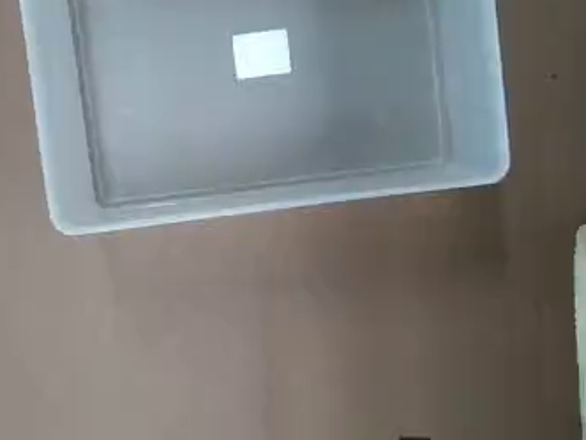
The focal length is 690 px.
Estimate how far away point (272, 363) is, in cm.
58.8
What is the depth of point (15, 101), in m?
0.574
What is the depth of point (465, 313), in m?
0.583
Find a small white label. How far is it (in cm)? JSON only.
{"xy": [262, 55], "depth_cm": 57.1}
